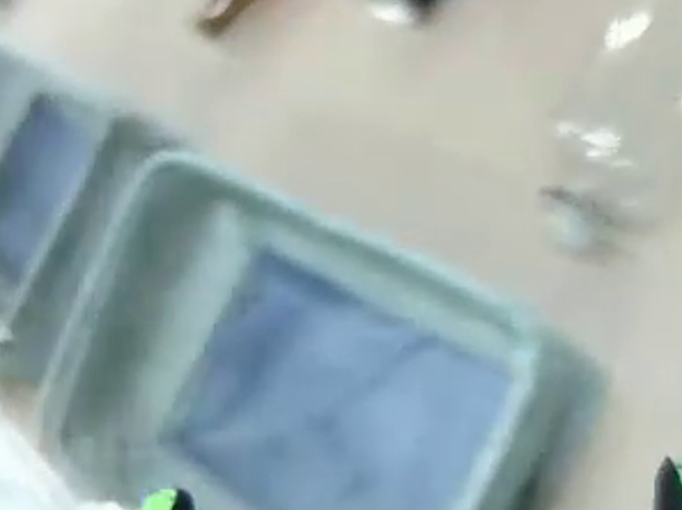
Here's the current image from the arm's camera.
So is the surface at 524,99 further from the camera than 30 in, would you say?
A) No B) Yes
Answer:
A
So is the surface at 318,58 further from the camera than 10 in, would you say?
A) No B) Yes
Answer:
B
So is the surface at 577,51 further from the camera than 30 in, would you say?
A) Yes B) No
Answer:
B
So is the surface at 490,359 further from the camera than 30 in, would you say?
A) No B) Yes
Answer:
A
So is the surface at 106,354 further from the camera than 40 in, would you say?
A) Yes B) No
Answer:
B
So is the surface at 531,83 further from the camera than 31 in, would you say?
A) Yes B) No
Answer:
B
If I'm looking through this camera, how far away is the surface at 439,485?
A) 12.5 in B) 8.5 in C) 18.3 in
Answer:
C
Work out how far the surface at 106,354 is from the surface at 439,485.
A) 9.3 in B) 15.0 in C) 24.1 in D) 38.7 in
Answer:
A
